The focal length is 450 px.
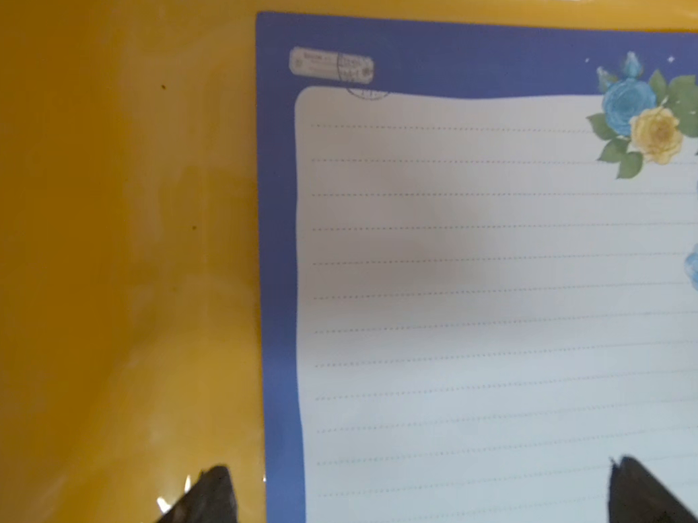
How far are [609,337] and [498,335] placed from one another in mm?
36

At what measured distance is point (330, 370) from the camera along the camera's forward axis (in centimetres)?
13.5

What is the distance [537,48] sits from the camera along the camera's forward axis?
11.9cm

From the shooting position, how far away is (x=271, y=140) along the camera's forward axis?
0.123 m

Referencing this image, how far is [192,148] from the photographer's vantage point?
4.86 inches

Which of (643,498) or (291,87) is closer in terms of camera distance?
(643,498)

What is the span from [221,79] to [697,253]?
0.148 m

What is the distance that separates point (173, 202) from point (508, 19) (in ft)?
0.336

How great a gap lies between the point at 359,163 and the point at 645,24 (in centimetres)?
9.3

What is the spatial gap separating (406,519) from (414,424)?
0.092 ft

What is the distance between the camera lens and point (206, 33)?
118 millimetres

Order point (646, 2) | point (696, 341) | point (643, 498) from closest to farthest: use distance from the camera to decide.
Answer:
point (643, 498)
point (646, 2)
point (696, 341)

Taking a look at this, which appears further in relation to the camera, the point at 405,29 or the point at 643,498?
the point at 405,29

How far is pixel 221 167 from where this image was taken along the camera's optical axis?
0.412 ft

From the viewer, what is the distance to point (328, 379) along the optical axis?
13.6 cm

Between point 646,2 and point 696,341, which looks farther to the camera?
point 696,341

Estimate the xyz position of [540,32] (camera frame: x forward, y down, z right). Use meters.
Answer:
(0.119, -0.062, 0.055)

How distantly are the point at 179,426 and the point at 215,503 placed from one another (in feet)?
0.157

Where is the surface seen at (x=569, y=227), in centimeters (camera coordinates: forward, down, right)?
(12.6, -0.9, 6.6)

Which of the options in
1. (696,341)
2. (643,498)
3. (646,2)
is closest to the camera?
(643,498)

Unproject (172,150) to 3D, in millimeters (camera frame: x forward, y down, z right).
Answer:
(123, -27, -44)

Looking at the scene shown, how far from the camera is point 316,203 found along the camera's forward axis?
0.126 m

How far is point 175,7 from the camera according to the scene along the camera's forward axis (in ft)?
0.378
